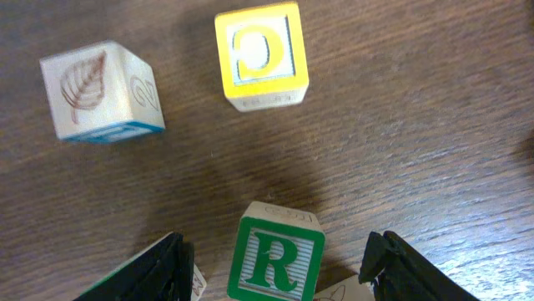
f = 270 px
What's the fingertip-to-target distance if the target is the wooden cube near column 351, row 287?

roughly 6 centimeters

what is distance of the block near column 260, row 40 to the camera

roughly 10 centimeters

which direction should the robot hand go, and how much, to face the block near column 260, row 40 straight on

0 centimeters left, 7 centimeters up

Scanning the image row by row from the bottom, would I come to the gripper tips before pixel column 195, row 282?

no

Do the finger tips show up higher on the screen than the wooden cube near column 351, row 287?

yes

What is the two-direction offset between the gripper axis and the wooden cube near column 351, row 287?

4 centimeters right, 4 centimeters down

